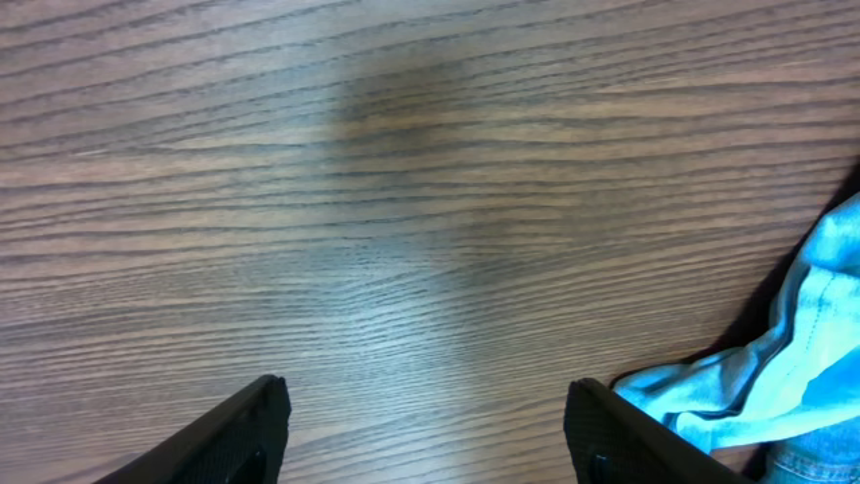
The light blue cloth located at [769, 390]: left or right of the hand? Tell me briefly.
Confirmed: right.
Looking down the gripper's axis, how far ahead of the tips is the light blue cloth located at [769, 390]? Answer in a sentence.
That'd be 9.0 cm.
